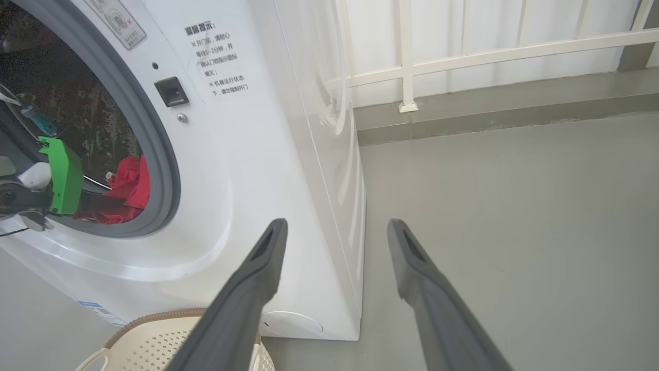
**Question:** Find the real distance, not the image one, between pixel (x=106, y=235) and pixel (x=296, y=137).
**Answer:** 13.1 inches.

**Question:** Where along the depth axis is pixel (x=106, y=235), counting from the camera?
**Answer:** 13.3 inches.

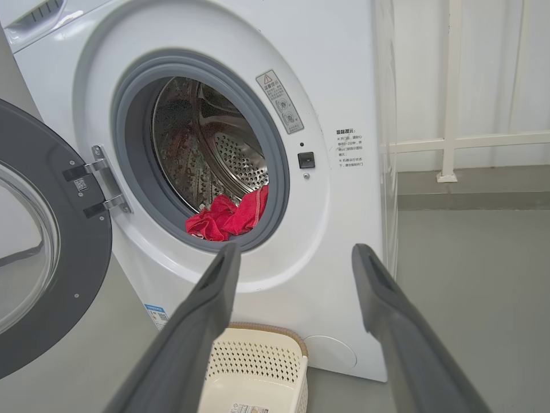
**Question:** Find the real distance, not the image one, between pixel (x=381, y=281) and pixel (x=440, y=143).
**Answer:** 41.3 inches.

**Question:** Where along the depth axis is pixel (x=322, y=386), counting from the camera?
**Answer:** 20.5 inches.

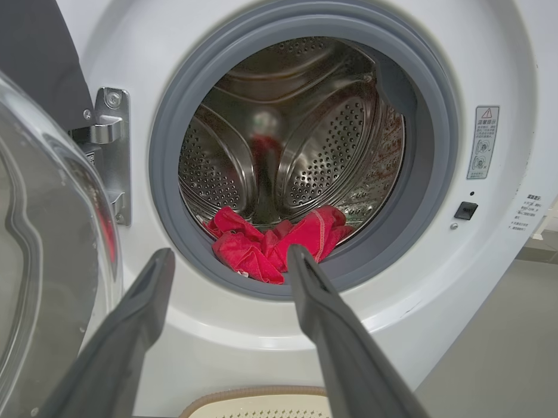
**Question:** Find the real distance, not the image one, between pixel (x=129, y=273) and pixel (x=454, y=93).
**Answer:** 14.9 inches.

**Question:** Where along the depth axis is pixel (x=414, y=121), counting from the camera?
**Answer:** 12.8 inches.

